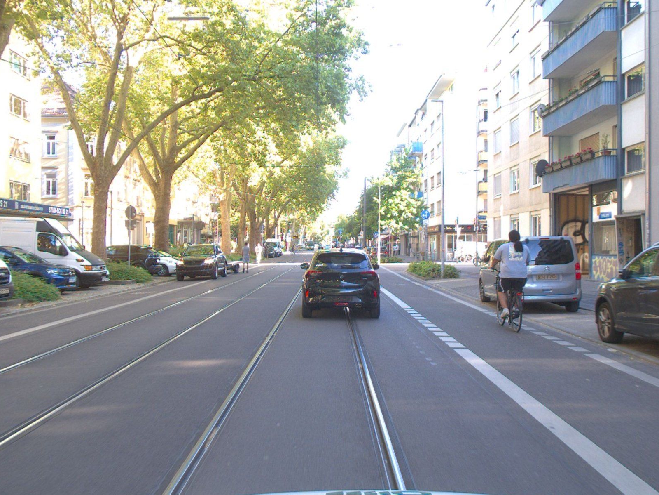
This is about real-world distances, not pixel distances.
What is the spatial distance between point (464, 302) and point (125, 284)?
1542cm

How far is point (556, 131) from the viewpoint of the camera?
3147 centimetres

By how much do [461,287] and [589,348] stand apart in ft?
52.0

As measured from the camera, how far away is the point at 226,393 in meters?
7.01

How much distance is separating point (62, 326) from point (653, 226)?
18605 mm

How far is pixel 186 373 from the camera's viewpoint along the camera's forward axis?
8118 mm

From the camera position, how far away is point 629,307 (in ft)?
34.9

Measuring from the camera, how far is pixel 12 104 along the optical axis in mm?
44984

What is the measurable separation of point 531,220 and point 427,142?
3832 cm

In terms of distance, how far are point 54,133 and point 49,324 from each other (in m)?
52.3

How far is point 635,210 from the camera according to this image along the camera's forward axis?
24.0 meters

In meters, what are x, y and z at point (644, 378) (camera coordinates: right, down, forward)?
(3.92, 1.55, 8.21)

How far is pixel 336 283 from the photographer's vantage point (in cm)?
1364

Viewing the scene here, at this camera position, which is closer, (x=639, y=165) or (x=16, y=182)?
(x=639, y=165)

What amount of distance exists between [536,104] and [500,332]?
25.9 m

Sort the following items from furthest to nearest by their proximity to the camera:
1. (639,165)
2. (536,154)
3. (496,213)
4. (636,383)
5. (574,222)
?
1. (496,213)
2. (536,154)
3. (574,222)
4. (639,165)
5. (636,383)

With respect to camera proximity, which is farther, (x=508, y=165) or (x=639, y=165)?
(x=508, y=165)

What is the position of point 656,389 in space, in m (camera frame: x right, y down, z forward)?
(3.78, 1.56, 7.61)

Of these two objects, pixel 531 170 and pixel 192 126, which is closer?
pixel 531 170

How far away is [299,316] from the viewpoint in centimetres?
1462

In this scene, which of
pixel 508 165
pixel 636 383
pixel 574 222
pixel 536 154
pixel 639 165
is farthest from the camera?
pixel 508 165

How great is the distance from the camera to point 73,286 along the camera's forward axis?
22.5m

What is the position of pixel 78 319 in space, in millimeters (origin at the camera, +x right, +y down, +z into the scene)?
(-5446, 1491, 14535)
